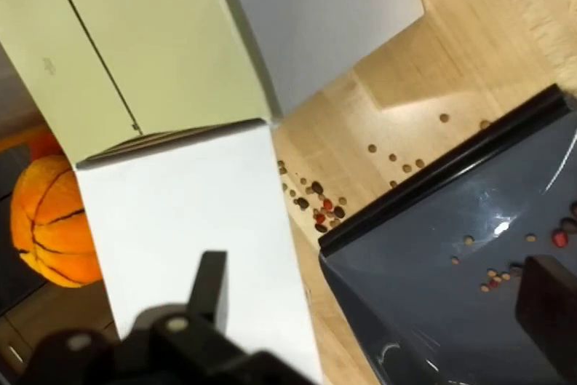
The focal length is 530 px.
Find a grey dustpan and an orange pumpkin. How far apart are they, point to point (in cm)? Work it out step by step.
Grey dustpan: at (431, 300), depth ≈ 41.6 cm
Orange pumpkin: at (55, 223), depth ≈ 53.2 cm
Gap in the image plane ≈ 34.6 cm
Depth gap = 53.2 - 41.6 = 11.6 cm
Total distance = sqrt(gap in the image plane^2 + depth gap^2) = sqrt(34.6^2 + 11.6^2) = 36.5 cm
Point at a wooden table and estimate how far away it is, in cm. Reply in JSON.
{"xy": [511, 31], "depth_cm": 28.6}
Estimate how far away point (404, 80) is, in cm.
33.5
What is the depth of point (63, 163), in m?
0.56
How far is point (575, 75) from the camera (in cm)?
28.0
